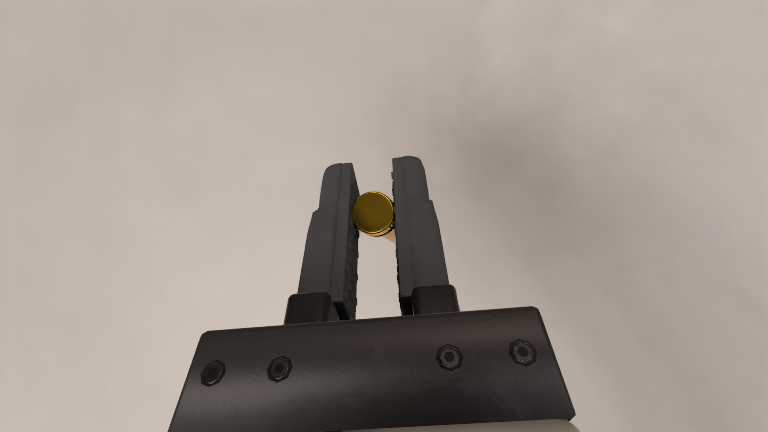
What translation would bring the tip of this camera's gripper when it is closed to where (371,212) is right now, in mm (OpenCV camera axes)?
(-1, 13, -20)

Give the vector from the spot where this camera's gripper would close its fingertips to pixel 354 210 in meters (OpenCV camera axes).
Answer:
(-0.006, 0.013, -0.019)

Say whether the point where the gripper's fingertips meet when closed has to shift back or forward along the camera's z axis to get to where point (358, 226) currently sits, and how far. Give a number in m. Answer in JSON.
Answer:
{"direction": "back", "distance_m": 0.020}

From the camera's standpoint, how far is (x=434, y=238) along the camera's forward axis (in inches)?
3.75

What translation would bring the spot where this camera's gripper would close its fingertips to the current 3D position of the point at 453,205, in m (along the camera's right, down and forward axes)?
(0.049, 0.007, 0.104)

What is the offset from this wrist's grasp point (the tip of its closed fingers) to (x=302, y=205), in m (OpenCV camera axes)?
(-0.055, 0.007, 0.122)

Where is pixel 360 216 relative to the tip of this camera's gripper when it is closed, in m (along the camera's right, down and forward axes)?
(-0.004, 0.014, -0.020)

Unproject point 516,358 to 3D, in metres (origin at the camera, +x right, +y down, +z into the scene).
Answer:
(0.023, 0.025, 0.062)

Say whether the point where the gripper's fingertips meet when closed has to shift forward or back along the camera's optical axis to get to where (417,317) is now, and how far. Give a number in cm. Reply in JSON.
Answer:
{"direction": "back", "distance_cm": 6.0}

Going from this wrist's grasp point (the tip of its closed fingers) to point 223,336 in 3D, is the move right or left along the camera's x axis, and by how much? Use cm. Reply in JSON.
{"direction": "left", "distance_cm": 2.9}

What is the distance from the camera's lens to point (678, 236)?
0.681 ft

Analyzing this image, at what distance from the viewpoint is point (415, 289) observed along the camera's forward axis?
0.084 meters

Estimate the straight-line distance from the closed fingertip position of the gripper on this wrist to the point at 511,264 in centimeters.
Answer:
13.1

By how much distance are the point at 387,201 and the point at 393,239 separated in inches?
1.51

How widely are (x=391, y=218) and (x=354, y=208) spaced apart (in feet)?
0.040

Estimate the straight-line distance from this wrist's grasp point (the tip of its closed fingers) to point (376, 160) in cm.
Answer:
12.1

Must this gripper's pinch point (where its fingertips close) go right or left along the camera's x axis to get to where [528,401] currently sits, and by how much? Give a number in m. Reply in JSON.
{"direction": "right", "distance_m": 0.027}

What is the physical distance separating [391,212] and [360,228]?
1.1 centimetres

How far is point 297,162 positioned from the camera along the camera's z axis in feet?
0.847

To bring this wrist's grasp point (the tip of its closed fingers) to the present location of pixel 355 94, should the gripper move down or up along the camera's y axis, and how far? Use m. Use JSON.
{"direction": "up", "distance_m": 0.075}
